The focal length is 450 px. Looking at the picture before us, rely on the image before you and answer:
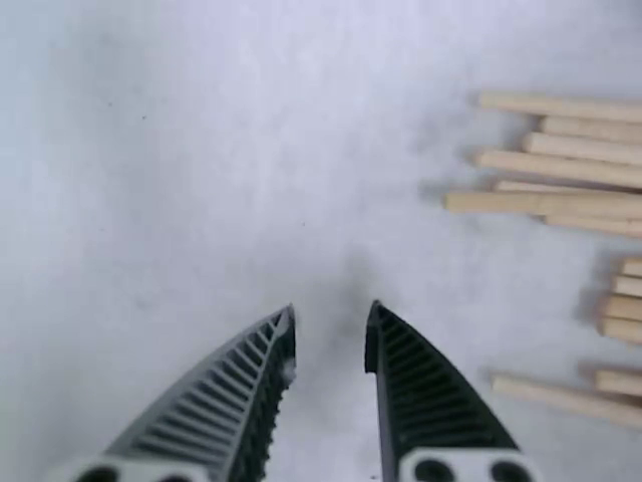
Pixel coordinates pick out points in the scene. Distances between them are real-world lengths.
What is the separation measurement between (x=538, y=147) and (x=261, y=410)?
0.104 meters

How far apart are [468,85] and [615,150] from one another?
46mm

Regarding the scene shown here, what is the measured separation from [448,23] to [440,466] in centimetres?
12.9

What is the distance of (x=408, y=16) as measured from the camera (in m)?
0.148

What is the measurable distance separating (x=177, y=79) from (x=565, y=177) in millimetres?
136

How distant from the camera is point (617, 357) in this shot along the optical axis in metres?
0.137

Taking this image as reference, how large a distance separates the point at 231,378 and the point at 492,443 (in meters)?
0.054

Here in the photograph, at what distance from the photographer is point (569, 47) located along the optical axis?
0.137m

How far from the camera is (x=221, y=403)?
0.302ft

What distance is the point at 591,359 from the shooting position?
139 millimetres

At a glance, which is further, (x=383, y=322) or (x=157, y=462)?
(x=383, y=322)

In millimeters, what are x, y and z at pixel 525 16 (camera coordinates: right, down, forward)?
(62, -69, 139)

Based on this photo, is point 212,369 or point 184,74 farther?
point 184,74

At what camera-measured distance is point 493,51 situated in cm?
14.3

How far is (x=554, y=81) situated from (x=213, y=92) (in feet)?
0.373

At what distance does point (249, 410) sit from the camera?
0.090 metres

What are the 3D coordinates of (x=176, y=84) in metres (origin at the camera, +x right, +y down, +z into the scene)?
(-0.054, -0.059, 0.168)

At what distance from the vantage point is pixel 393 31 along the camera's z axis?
0.150 meters

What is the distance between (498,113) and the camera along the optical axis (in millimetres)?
142

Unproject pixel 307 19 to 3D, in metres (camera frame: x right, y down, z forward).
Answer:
(-0.005, -0.076, 0.156)
